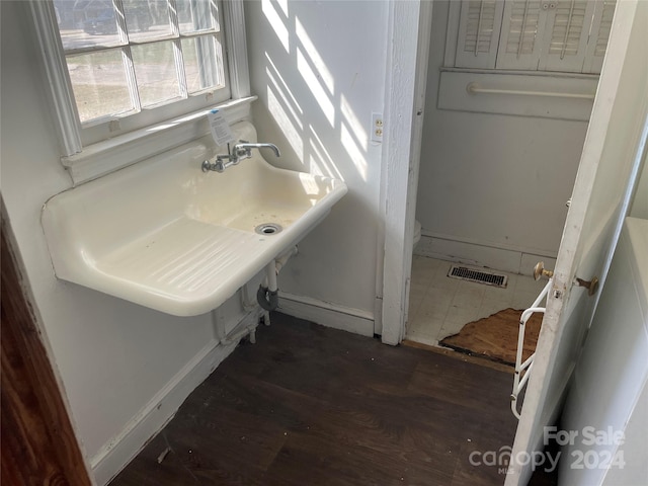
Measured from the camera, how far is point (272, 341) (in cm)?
230

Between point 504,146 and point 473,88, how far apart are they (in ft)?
1.11

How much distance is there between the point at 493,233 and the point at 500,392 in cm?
108

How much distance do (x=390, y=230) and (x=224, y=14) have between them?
1038 millimetres

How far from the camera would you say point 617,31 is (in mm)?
864

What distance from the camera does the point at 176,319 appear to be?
1.87 m

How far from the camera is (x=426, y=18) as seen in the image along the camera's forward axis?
1.75 meters

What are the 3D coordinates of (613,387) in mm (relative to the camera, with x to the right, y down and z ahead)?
(649, 324, 1140)

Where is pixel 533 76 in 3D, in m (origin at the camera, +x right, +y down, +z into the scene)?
(0.99, -0.79, 2.42)

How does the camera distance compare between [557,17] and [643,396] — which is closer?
[643,396]

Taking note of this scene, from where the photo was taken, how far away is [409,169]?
1.95 m

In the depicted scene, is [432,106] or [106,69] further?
[432,106]

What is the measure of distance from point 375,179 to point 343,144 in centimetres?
19

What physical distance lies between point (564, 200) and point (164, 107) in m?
2.00

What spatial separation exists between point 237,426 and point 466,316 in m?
1.22

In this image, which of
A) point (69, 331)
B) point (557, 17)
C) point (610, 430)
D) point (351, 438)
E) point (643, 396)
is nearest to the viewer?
point (643, 396)

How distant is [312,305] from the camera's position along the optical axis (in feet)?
7.84

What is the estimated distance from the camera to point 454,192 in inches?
111

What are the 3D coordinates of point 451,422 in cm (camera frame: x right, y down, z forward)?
(47, 66, 188)

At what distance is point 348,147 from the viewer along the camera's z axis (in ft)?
6.59

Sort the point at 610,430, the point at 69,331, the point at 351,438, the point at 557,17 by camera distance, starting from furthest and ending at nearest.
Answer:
the point at 557,17, the point at 351,438, the point at 69,331, the point at 610,430

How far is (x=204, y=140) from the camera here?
6.02 feet

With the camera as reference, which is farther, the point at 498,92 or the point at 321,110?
the point at 498,92
